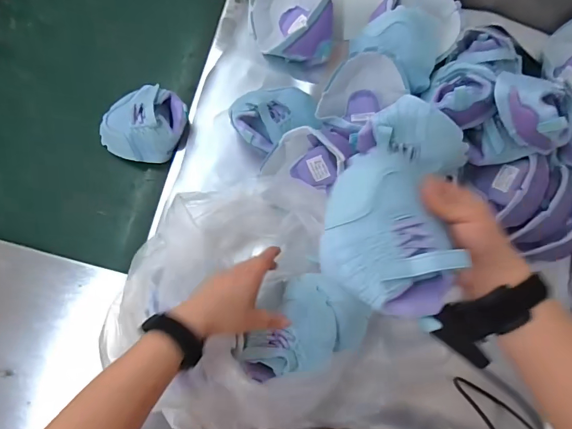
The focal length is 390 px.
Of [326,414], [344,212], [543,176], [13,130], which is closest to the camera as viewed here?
[344,212]

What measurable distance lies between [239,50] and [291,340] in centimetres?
46.4

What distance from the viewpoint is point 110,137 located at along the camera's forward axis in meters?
0.603

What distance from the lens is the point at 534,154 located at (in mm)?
545

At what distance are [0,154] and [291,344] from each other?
1.742 ft

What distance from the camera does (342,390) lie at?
0.477 metres

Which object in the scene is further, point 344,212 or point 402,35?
point 402,35

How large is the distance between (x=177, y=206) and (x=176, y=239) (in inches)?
1.65

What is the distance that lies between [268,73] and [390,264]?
17.83 inches

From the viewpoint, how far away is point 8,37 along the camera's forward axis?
2.121 feet

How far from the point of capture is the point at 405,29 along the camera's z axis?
1.909 feet

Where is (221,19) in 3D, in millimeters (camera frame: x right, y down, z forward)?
(-108, -320, 687)

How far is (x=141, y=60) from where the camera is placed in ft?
2.285

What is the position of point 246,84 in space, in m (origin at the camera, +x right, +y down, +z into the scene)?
(-0.064, -0.203, 0.646)

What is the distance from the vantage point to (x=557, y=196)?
0.556 m

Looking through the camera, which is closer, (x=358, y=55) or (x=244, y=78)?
(x=358, y=55)

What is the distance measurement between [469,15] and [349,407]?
599 millimetres

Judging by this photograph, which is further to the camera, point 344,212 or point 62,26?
point 62,26

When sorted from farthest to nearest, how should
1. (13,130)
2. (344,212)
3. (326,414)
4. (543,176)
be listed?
(13,130) > (543,176) > (326,414) > (344,212)

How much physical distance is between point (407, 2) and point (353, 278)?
0.524 m

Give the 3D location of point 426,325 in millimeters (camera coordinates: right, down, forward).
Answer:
(111, 89, 304)

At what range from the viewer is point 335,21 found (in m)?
0.672

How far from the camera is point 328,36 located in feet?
2.075
